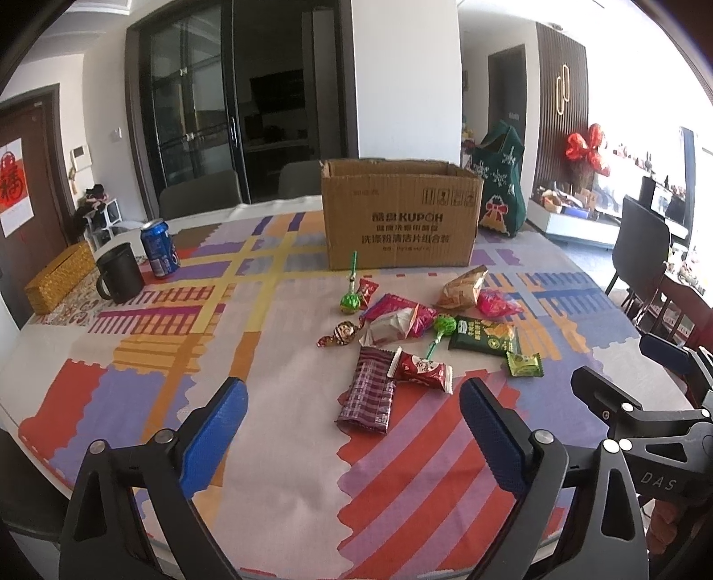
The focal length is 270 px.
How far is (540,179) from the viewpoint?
2.04 metres

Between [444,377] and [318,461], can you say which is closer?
[318,461]

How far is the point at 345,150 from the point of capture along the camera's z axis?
1.41 metres

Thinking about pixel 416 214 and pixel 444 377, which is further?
pixel 416 214

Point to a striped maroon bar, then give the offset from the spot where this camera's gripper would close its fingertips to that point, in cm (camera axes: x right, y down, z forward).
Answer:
(368, 395), offset (1.4, 4.9, 11.2)

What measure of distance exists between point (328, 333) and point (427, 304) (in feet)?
0.45

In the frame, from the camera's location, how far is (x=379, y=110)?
4.036 ft

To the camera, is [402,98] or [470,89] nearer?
[402,98]

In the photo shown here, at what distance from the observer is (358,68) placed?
106.9 cm

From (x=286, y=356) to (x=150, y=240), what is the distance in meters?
0.38

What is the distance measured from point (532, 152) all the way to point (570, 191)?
0.55 metres

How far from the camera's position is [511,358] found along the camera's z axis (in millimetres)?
262

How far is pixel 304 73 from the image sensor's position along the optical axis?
1.26 meters

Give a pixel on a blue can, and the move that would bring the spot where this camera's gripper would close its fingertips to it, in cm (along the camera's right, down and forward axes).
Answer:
[159,249], offset (-37.1, -13.9, 29.2)

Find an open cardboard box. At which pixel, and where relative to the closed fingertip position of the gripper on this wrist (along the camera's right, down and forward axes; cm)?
(401, 221), offset (7.0, -15.3, 24.7)

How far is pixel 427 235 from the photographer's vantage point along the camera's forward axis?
393 millimetres

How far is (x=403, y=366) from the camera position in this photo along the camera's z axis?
25.5 cm

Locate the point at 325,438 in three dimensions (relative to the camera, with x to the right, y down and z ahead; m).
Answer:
(-0.024, 0.116, 0.216)

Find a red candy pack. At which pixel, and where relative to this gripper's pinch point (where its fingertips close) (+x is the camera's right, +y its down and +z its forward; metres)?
[421,368], offset (0.065, 0.026, 0.119)

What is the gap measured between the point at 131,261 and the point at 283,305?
34.9 centimetres

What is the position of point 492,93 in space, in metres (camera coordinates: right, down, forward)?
(1.833, -2.763, 2.461)

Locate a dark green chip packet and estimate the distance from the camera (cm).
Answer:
[484,340], 28.3 cm

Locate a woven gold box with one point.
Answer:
(60,278)
